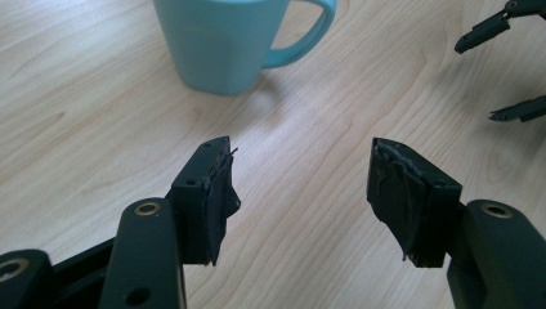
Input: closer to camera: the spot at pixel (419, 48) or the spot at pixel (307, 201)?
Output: The spot at pixel (307, 201)
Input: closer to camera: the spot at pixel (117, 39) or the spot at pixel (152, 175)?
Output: The spot at pixel (152, 175)
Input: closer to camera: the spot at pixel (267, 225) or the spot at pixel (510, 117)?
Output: The spot at pixel (267, 225)
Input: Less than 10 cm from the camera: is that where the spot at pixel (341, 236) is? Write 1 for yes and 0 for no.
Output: 0
